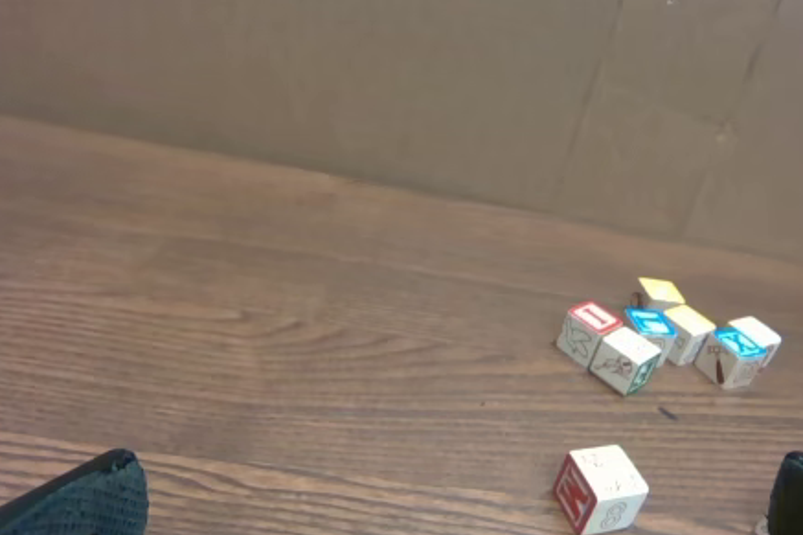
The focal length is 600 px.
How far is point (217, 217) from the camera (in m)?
0.480
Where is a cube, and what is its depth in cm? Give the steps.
Location: (590, 320)
Endpoints: (566, 354), (601, 309)
Apparent span = √((601 - 566)² + (354 - 309)²) = 57 px
Real span ≈ 3.9 cm
Distance = focal length × real span / apparent span = 600 × 3.9 / 57 = 41.1 cm
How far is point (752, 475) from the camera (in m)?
0.349
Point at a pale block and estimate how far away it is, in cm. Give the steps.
Location: (693, 326)
Endpoints: (689, 307), (691, 360)
Apparent span = √((691 - 689)² + (360 - 307)²) = 53 px
Real span ≈ 3.9 cm
Distance = focal length × real span / apparent span = 600 × 3.9 / 53 = 44.2 cm
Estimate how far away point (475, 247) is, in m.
0.528
